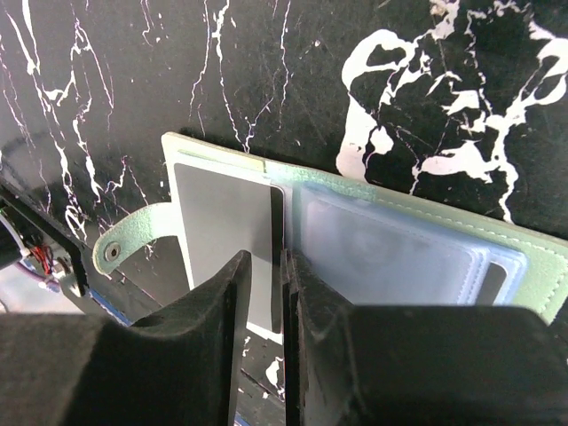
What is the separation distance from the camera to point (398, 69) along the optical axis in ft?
0.319

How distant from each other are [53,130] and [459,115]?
0.795 ft

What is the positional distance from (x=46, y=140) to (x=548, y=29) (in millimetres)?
278

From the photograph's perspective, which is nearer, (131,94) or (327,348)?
(327,348)

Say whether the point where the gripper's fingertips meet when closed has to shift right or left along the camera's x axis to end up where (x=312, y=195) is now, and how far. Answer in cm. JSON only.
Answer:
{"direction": "right", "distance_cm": 1.8}

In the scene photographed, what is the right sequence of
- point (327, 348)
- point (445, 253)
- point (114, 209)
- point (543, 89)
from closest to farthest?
point (327, 348), point (543, 89), point (445, 253), point (114, 209)

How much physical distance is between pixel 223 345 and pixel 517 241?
0.280 ft

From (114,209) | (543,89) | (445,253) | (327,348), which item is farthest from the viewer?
(114,209)

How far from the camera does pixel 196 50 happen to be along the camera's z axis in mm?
133

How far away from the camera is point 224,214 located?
0.157 m

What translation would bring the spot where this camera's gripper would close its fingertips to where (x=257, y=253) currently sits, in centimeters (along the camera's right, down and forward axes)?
(-0.4, 0.0, 0.8)

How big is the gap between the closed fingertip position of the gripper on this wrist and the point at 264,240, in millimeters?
6

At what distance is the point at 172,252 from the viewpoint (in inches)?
8.41

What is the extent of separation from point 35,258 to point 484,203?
16.60 inches

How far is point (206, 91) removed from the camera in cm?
14.0

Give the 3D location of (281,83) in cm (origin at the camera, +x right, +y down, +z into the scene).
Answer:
(-0.1, -4.5, 12.0)

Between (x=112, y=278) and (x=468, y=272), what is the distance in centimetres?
27.9

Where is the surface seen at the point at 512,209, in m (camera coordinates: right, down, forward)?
(0.064, -0.002, 0.097)

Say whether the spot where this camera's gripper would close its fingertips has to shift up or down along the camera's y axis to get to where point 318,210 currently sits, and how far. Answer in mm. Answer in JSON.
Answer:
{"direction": "up", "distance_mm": 19}

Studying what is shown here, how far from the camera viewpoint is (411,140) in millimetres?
105

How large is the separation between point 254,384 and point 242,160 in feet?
0.555

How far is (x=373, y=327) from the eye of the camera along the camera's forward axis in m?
0.034

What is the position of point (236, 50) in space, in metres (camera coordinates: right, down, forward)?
(-0.017, -0.059, 0.124)

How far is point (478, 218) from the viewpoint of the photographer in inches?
4.00

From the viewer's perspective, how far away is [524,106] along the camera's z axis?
0.085 metres

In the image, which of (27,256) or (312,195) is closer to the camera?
(312,195)

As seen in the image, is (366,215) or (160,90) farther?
(160,90)
